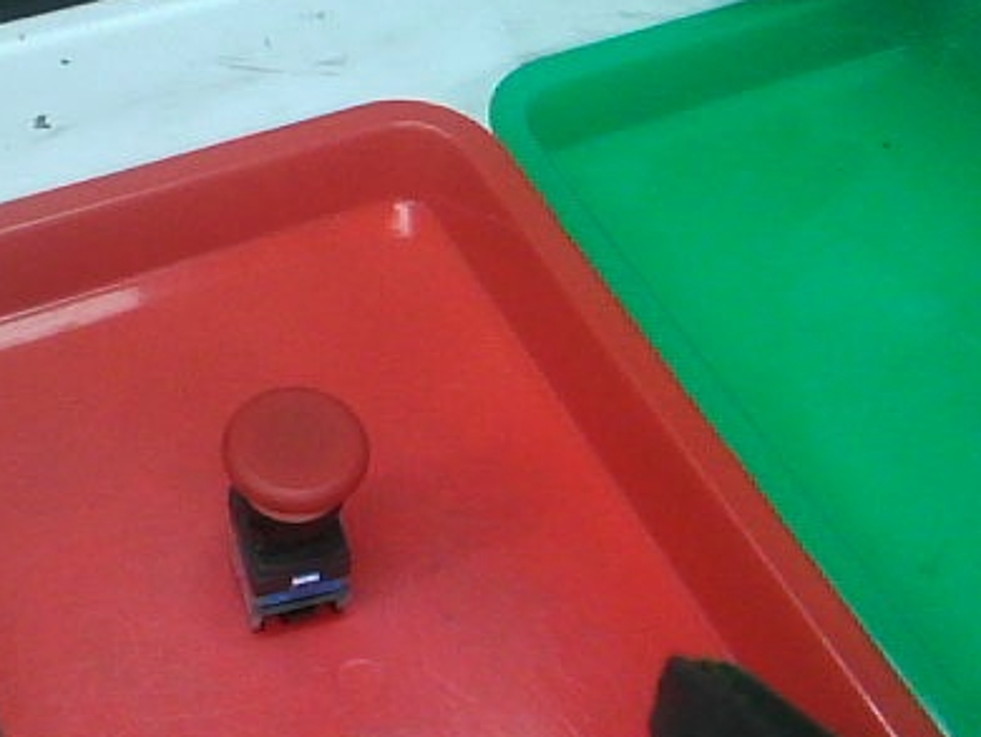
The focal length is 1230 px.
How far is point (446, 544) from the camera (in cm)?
38.7
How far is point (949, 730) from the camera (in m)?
0.34
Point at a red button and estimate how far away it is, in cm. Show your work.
Position in the image: (293, 443)
Edge pixels: (246, 402), (344, 500)
Size in the image = √((344 − 246)² + (500 − 402)²) = 139 px
Real size ≈ 3.7 cm
Distance from the camera = focal length × real size / size in the image = 1230 × 3.7 / 139 = 32.7 cm
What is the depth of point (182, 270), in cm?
44.2
